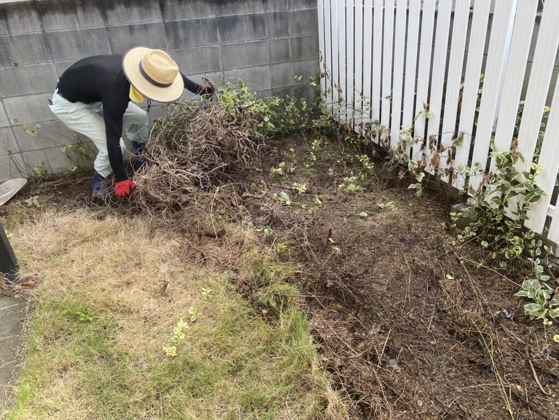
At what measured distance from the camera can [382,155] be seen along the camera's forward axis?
3775 millimetres

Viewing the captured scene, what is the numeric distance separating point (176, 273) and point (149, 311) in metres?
0.35

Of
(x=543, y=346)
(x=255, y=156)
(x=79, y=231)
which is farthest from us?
(x=255, y=156)

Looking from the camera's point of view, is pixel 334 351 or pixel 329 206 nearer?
pixel 334 351

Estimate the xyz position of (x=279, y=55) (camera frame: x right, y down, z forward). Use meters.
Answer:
(0.00, -1.66, 4.26)

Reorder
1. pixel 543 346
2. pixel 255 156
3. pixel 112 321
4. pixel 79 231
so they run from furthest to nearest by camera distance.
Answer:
pixel 255 156
pixel 79 231
pixel 112 321
pixel 543 346

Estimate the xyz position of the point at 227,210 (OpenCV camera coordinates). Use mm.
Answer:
(-423, 2, 3221)

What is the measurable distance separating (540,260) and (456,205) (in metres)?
0.66

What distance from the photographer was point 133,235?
3090 millimetres

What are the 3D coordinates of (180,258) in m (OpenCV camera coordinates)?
(-0.70, 0.34, 2.82)

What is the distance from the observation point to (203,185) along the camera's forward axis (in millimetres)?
3434

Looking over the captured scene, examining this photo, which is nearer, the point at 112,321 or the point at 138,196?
the point at 112,321

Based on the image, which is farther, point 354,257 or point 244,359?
point 354,257

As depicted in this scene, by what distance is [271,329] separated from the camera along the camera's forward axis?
2.20 m

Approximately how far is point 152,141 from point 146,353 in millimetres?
2014

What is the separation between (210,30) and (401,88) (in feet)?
6.52

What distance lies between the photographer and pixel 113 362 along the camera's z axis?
6.86 feet

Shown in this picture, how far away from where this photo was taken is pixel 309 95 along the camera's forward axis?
15.1ft

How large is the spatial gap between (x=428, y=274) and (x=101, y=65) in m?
2.87

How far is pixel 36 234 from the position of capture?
10.4ft

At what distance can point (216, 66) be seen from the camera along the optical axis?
4.08 m

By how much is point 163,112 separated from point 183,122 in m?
0.66

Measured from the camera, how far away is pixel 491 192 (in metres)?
2.36
